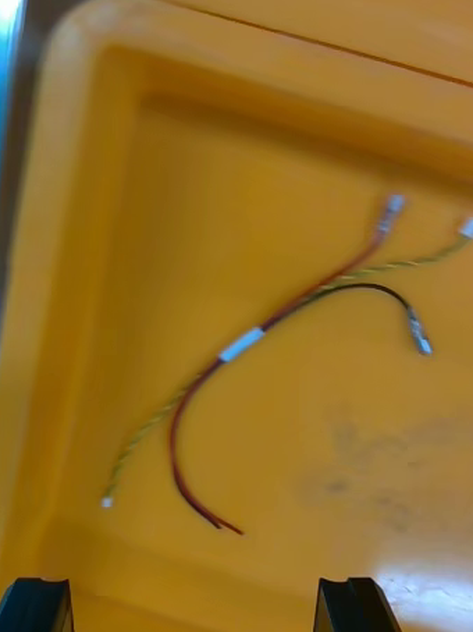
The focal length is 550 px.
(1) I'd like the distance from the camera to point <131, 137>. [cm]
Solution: 24.0 cm
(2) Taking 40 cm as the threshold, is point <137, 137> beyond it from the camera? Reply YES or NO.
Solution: NO
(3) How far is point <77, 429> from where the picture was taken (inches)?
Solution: 10.8 in
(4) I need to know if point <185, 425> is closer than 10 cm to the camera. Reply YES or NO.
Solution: NO
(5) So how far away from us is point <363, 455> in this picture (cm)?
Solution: 27.4 cm
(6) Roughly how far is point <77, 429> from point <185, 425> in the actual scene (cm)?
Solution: 5.6 cm
